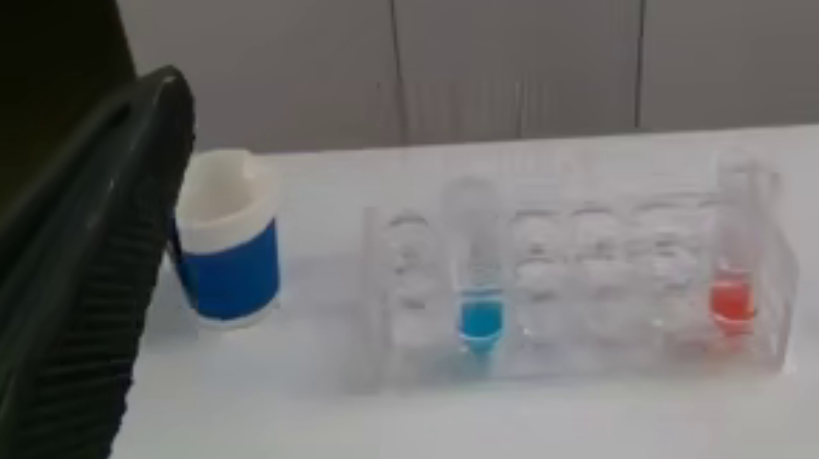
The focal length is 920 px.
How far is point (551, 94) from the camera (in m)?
1.552
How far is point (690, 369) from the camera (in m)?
0.523
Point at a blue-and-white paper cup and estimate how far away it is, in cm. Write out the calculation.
Pixel: (228, 256)
Endpoints: (224, 151), (230, 323)
Apparent span = sqrt((230 - 224)^2 + (323 - 151)^2) = 172 px
True span: about 10.8 cm
Depth = focal length * true span / apparent span = 920 * 10.8 / 172 = 57.8 cm
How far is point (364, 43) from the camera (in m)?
1.466
